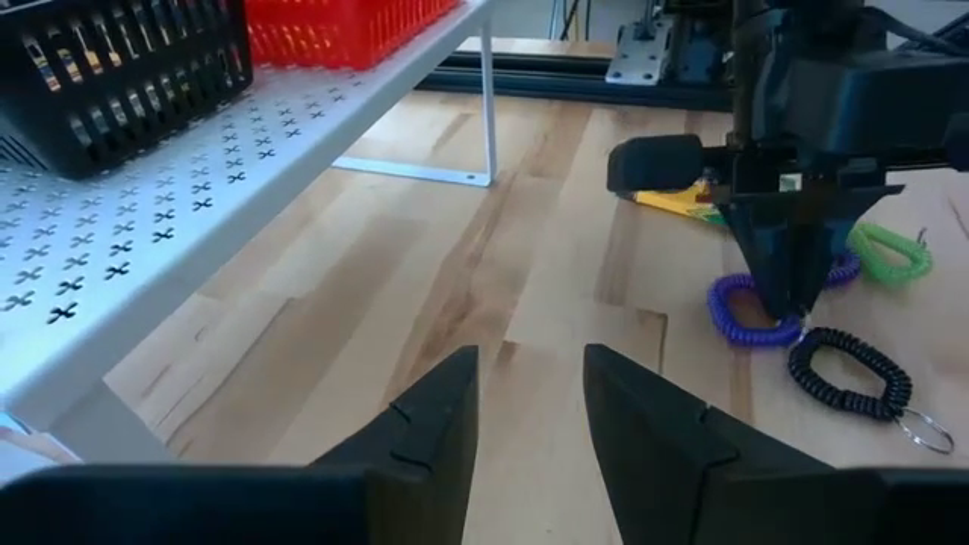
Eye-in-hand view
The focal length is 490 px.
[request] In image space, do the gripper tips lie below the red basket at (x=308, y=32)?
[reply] Yes.
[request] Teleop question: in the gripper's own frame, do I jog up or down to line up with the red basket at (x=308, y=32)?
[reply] You'd move up.
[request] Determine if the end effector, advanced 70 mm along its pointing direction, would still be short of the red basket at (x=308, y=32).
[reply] yes
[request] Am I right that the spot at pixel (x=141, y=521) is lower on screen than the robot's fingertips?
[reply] Yes.
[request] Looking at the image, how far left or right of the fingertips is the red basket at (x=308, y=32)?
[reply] Maybe 9.1 cm to the left.
